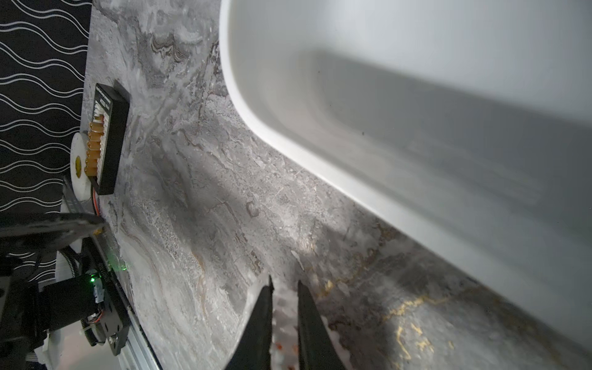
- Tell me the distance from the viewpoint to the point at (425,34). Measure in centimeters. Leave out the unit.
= 9.9
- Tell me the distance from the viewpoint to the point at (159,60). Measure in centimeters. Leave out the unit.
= 23.7
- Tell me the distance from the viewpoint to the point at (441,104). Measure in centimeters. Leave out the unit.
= 9.8
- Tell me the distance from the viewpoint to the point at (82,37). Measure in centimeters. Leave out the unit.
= 41.2
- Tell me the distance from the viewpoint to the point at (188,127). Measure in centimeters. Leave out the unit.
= 21.0
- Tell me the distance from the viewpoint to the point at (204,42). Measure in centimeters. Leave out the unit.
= 19.3
